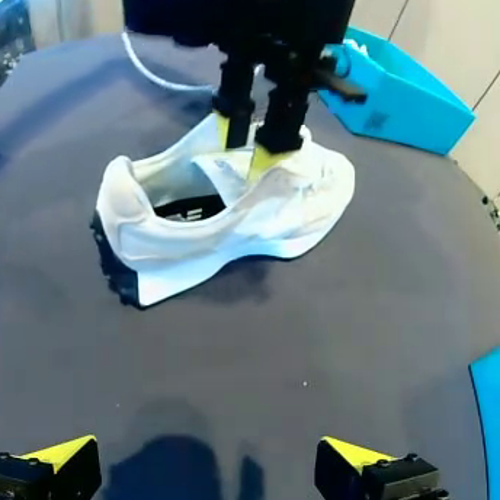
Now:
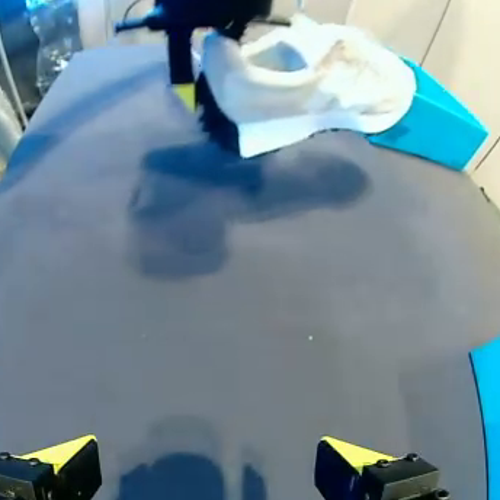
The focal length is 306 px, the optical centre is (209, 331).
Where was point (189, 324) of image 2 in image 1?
[168, 378]
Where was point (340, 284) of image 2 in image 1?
[332, 307]
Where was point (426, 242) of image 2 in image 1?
[418, 243]
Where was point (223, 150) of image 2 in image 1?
hidden
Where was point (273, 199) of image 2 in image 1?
hidden
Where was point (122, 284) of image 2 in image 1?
[87, 336]
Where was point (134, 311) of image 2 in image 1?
[105, 368]
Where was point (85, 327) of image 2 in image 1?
[53, 391]
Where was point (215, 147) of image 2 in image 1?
hidden
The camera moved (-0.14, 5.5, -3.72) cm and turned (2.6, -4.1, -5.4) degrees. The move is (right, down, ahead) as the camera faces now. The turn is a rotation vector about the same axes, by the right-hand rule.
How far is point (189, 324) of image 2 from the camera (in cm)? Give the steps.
In image 1: (168, 378)
Lens distortion: small
Corrected for the turn = (168, 378) rotated by (-2.6, 4.1, 5.4) degrees = (185, 389)
Disparity in y = 389 - 324 = 65 px
Pixels from centre = 389 - 331 = 58 px
Depth = (focal length * move down - pixels from centre * move ahead) / disparity = (306 * 5.5 - 58 * (-3.72)) / 65 = (1683 - (-215.76)) / 65 = 1898.76 / 65 = 29.2 cm
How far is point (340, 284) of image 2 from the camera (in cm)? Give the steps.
In image 1: (332, 307)
Lens distortion: too large to triangulate
Depth by eye ≈ 31.9 cm
